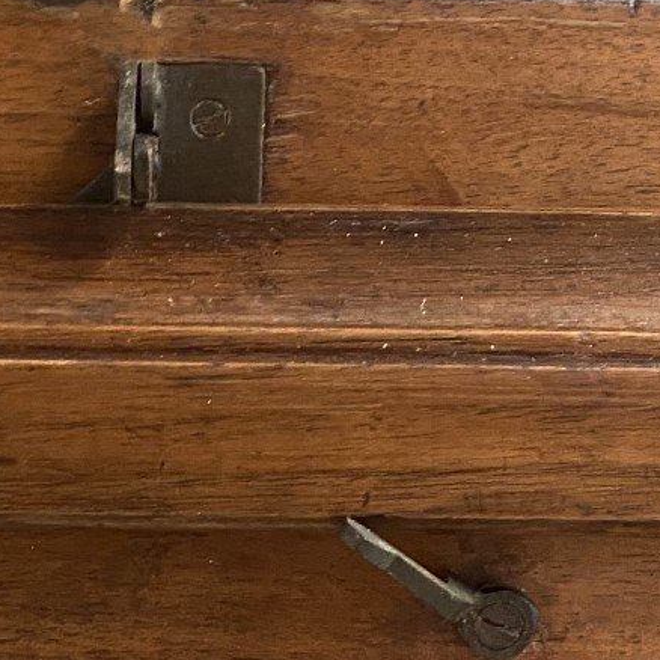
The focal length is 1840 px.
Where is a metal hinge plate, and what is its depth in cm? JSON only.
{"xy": [190, 133], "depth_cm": 27.9}
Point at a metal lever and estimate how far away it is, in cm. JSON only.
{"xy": [454, 598], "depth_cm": 28.7}
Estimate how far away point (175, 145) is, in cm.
28.0
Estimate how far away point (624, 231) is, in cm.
27.8
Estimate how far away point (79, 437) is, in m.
0.279
